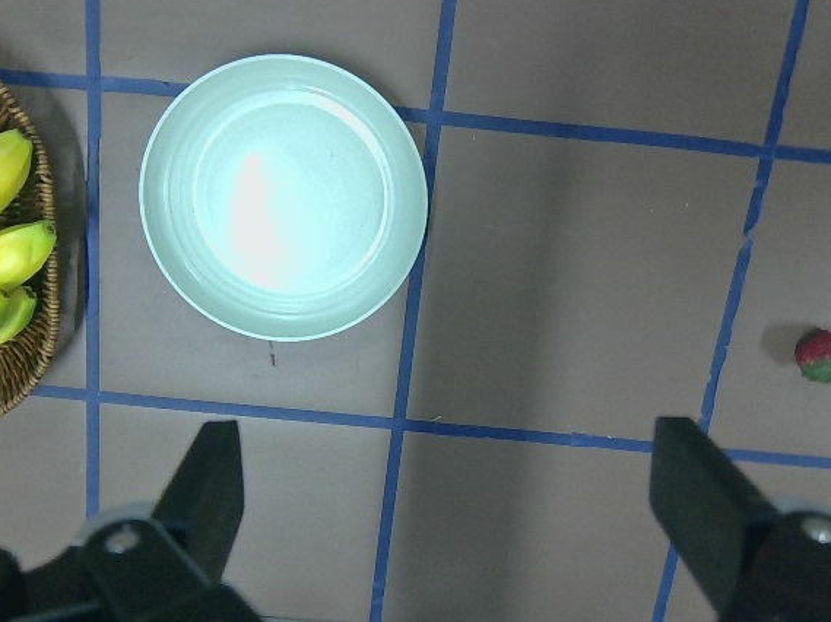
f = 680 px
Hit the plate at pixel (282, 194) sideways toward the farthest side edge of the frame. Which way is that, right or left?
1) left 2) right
2) right
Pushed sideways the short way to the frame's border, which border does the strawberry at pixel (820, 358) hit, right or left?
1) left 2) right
2) right
